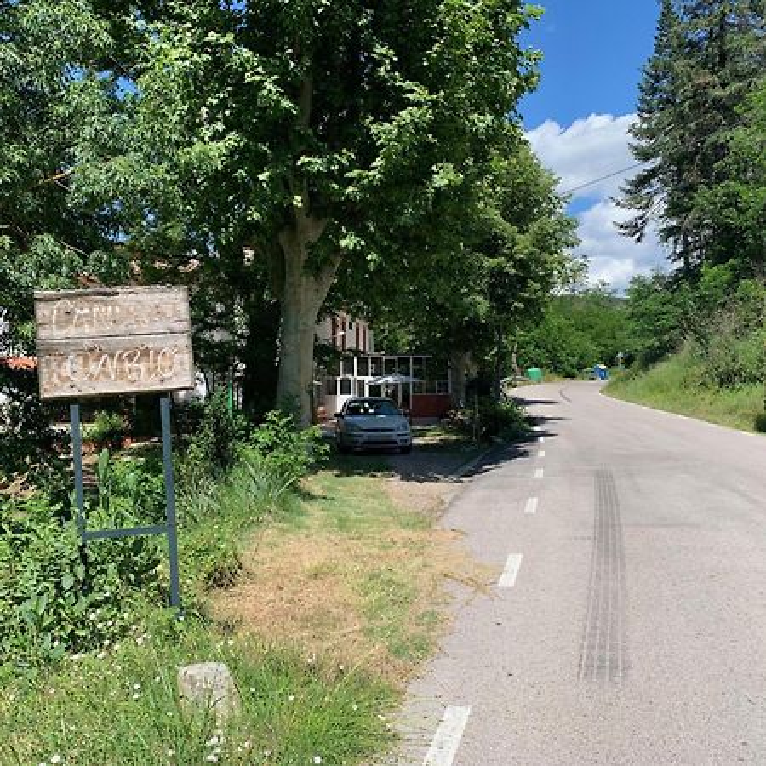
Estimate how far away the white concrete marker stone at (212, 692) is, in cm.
406.8
